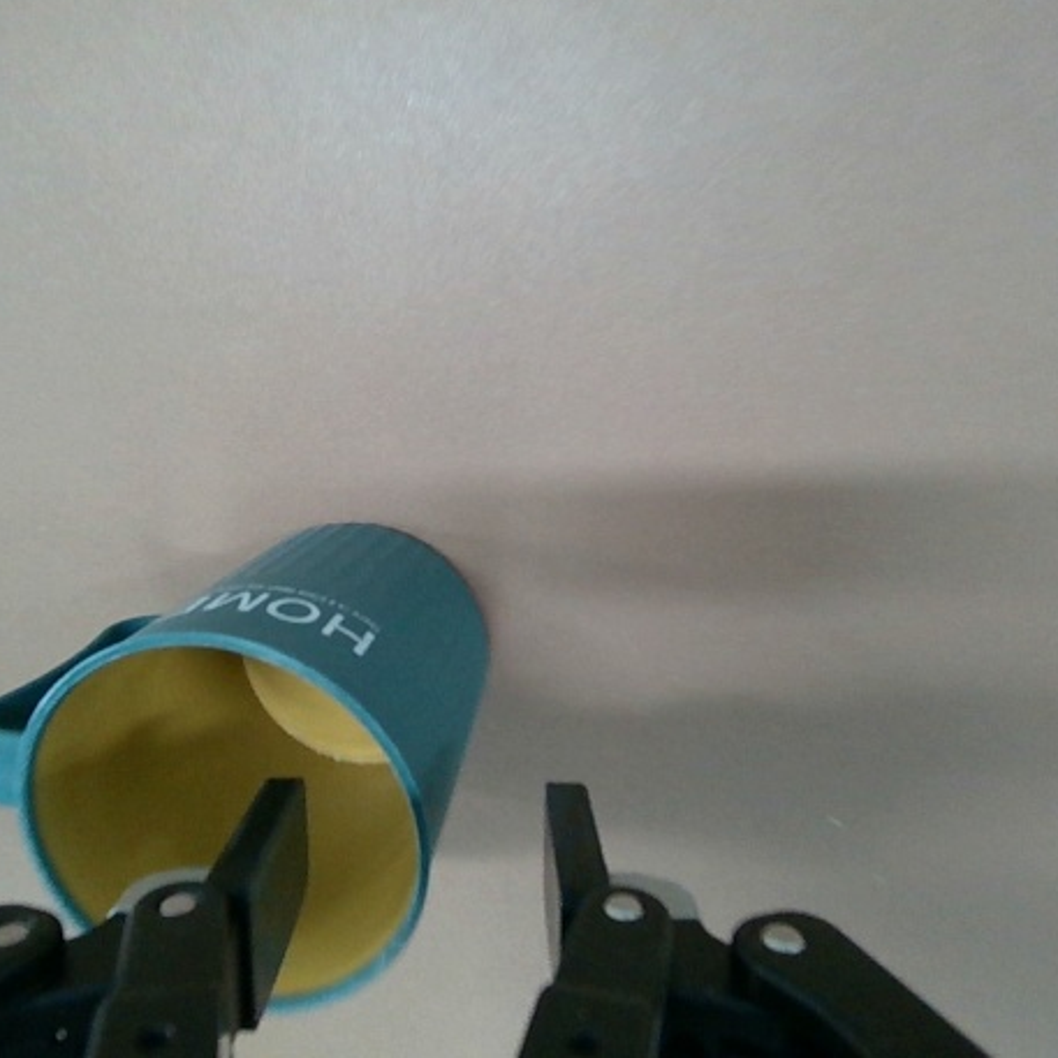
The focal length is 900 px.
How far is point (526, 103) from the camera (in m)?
0.220
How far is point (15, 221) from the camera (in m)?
0.247
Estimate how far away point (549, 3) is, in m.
0.214
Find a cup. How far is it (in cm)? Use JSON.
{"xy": [325, 665], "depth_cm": 16.6}
